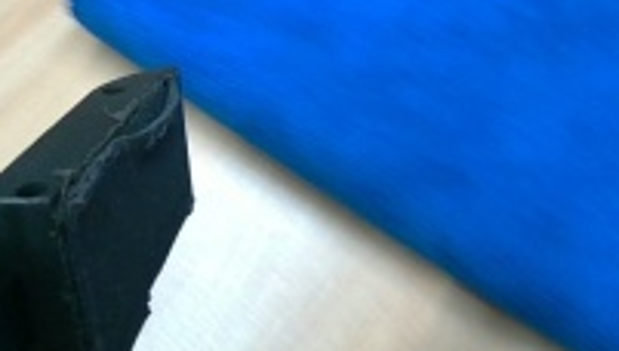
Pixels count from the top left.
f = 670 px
- pixel of the towel: (589, 66)
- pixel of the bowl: no bowl in this image
